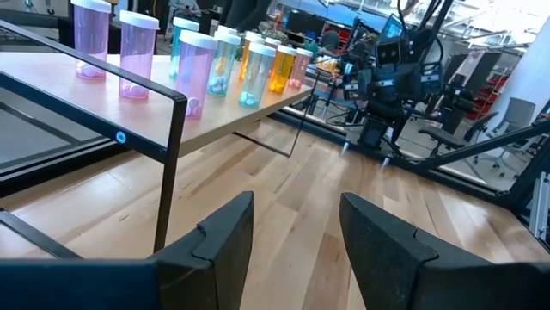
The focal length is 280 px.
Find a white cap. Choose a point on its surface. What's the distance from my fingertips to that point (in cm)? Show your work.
Where the fingertips would meet: pixel (302, 206), depth: about 11.0 cm
White cap: pixel (134, 18), depth: about 19.5 cm
Ahead = object depth - fingertip depth = 19.5 - 11.0 = 8.5 cm
Right of the fingertips: about -11.1 cm
Down from the fingertips: about -11.7 cm
Straight-line distance = sqrt(ahead^2 + right^2 + down^2) = sqrt(8.5^2 + (-11.1)^2 + (-11.7)^2) = 18.2 cm
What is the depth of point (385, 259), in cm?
7.4
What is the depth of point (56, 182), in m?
0.322
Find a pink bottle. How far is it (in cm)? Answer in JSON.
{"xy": [199, 44], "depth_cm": 19.2}
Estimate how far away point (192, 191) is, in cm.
38.0
